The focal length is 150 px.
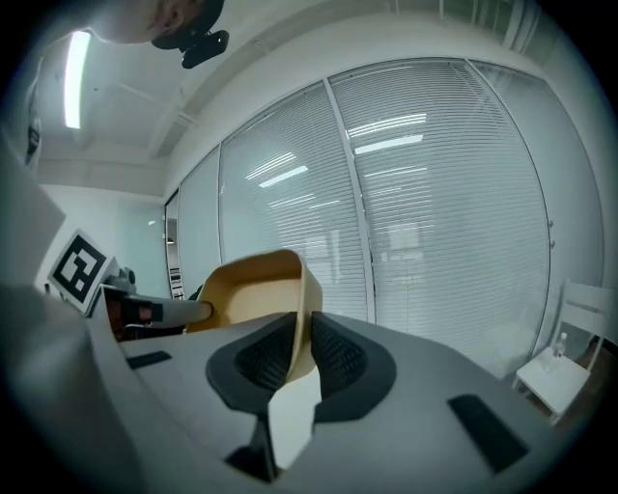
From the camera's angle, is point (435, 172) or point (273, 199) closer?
point (435, 172)

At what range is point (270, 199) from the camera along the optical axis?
2.795 ft

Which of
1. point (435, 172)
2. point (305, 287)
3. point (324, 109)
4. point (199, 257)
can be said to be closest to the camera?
point (305, 287)

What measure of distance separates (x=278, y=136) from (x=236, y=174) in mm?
440

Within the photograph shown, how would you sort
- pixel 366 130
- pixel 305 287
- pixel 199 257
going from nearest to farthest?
pixel 305 287 < pixel 366 130 < pixel 199 257

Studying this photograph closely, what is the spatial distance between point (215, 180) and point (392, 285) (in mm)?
1519

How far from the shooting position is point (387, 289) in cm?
58.4

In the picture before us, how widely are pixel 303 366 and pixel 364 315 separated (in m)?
0.639

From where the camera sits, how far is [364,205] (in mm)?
622

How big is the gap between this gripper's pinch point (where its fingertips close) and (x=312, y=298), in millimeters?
14

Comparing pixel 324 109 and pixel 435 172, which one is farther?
pixel 324 109

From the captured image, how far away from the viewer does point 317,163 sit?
0.719 m

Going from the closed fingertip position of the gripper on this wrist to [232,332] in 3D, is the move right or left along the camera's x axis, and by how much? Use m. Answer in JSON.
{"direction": "left", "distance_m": 0.036}

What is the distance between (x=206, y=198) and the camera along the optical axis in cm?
119.3

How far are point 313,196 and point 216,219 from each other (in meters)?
0.881

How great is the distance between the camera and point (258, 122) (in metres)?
0.915

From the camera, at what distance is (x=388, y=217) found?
1.899ft

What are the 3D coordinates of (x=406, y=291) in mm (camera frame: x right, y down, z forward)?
(417, 206, 549)

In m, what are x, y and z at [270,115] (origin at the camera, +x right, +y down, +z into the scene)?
(-0.290, -0.969, 0.862)

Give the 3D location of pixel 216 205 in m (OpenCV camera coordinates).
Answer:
(-0.791, -0.328, 1.101)

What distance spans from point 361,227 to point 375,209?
98mm

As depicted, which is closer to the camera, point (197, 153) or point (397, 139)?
point (397, 139)

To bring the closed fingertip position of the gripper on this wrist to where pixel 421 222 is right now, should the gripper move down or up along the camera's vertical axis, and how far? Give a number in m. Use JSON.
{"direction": "up", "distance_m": 0.145}

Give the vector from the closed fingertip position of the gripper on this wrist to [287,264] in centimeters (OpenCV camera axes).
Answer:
(-1.6, -3.2, 4.2)

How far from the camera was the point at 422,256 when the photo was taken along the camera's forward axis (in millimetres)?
520

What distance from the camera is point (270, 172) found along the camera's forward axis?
85.3 cm

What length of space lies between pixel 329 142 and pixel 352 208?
1.303ft
